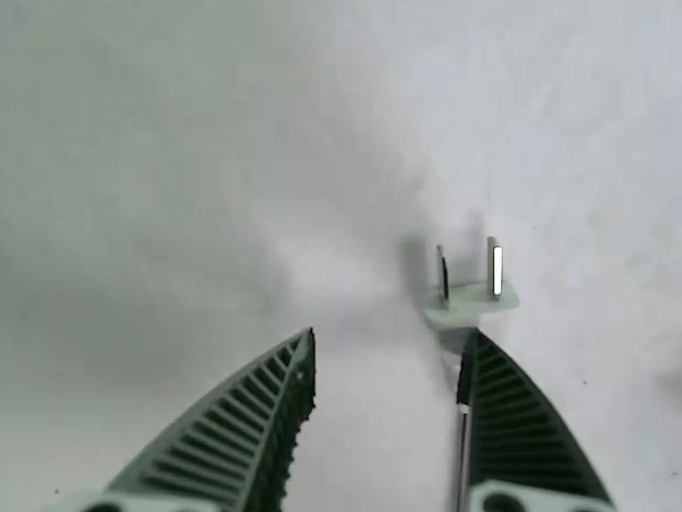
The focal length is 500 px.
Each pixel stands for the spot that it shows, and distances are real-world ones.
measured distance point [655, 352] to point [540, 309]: 3.7 cm.
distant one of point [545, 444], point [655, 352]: Point [655, 352].
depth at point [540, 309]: 12.9 cm.
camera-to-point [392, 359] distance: 13.7 cm.
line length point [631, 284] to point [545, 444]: 5.9 cm.
